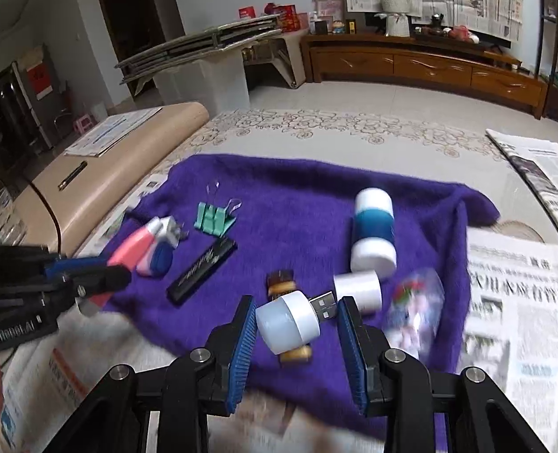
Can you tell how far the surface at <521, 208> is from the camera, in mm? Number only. 226
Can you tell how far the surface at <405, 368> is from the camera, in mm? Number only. 67
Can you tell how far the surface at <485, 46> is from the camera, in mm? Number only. 1128
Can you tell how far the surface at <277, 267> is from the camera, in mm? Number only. 237
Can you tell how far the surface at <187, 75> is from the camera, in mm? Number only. 1284
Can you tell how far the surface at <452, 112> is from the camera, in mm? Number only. 1285
